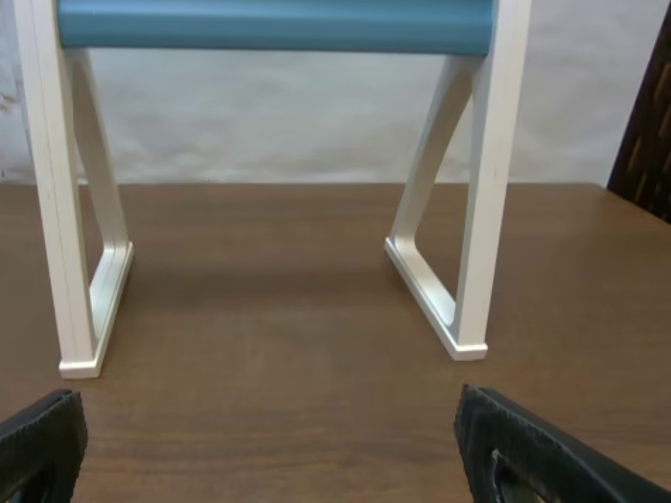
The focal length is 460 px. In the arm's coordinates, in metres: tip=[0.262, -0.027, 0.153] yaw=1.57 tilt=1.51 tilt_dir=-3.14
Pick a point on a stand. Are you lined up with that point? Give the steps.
Stand: at (275, 24)
Going straight down, the gripper lands: below the picture
Gap right in the picture ≈ -0.006 m
Gap up in the picture ≈ 0.235 m
Picture right, in the arm's axes = (cos(yaw), sin(yaw)) = (cos(1.57), sin(1.57)) = (0.001, 1.000)
Picture up, in the arm's axes = (-sin(yaw), cos(yaw)) = (-1.000, 0.001)
Move = gap right × picture right + gap up × picture up = -0.006 × (0.001, 1.000) + 0.235 × (-1.000, 0.001) = (-0.235, -0.006) m
New position = tip + move = (0.262, -0.027) + (-0.235, -0.006) = (0.027, -0.033) m
Length of the move = √((-0.235)² + (-0.006)²) = 0.235 m
Lined up (within 0.02 m)? 0.235 ≥ 0.02, so no
